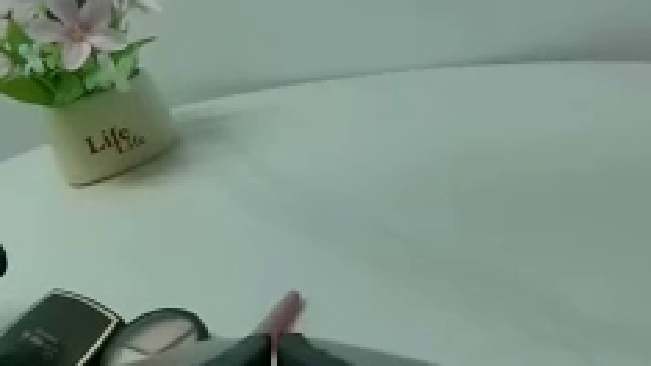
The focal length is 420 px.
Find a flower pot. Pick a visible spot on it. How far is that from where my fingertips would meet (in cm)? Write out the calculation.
Where the fingertips would meet: pixel (259, 328), depth ≈ 10.7 cm
Flower pot: pixel (106, 134), depth ≈ 35.6 cm
Ahead = object depth − fingertip depth = 35.6 − 10.7 = 24.9 cm
Right of the fingertips ≈ -15.2 cm
Down from the fingertips ≈ -5.0 cm
Straight-line distance = √(ahead² + right² + down²) = √(24.9² + (-15.2)² + (-5.0)²) = 29.6 cm
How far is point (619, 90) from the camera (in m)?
0.291
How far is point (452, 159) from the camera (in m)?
0.269
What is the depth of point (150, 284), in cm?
22.6
